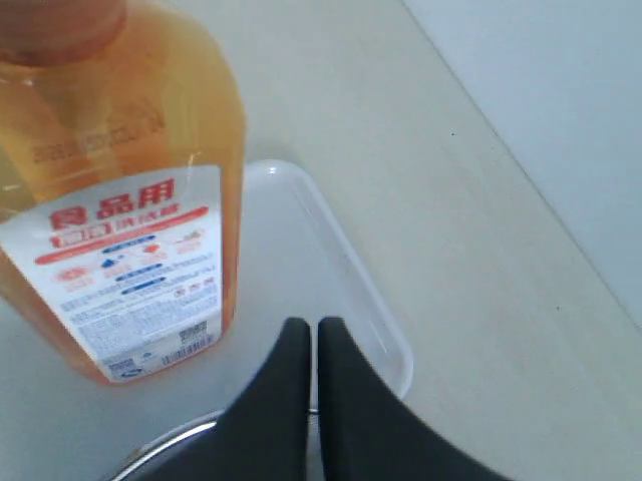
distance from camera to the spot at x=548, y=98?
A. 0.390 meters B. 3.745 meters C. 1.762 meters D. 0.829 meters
A.
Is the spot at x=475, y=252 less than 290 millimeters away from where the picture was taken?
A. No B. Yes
A.
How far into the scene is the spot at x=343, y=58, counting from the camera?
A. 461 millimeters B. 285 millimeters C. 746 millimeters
A.
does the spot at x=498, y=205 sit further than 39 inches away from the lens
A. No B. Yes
A.
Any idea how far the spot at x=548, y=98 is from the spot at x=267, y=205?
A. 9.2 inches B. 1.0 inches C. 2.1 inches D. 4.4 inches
A.
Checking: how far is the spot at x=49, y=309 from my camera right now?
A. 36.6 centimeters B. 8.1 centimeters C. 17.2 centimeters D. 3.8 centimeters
C.
